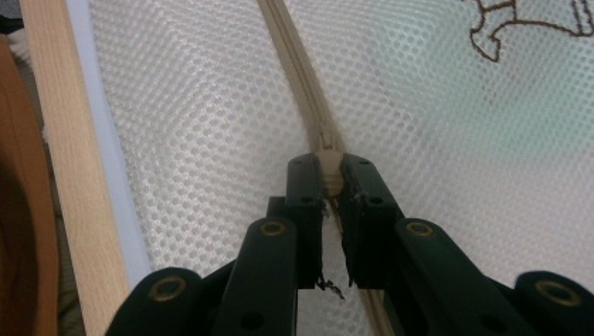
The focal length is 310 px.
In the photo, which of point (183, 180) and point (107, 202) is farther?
point (107, 202)

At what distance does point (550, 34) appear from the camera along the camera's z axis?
0.498ft

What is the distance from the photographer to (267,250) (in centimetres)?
6.5

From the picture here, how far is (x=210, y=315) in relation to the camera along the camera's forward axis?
2.39 inches

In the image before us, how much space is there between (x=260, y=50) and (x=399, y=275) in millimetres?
103

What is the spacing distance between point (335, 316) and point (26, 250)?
7.55 inches

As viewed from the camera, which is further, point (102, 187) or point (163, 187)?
point (102, 187)

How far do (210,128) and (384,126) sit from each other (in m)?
0.07

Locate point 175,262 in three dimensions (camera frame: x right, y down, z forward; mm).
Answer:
(-42, 33, 107)

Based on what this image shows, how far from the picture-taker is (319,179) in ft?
0.30

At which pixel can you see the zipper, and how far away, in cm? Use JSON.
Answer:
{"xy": [295, 61], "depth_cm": 13.0}

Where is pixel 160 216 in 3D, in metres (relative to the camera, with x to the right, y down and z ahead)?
(-0.049, 0.017, 0.111)

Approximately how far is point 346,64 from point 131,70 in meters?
0.10

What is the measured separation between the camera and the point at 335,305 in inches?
3.98

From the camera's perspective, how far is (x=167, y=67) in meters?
0.12

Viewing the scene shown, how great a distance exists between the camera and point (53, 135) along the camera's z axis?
151mm

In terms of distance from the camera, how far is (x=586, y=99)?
5.93 inches
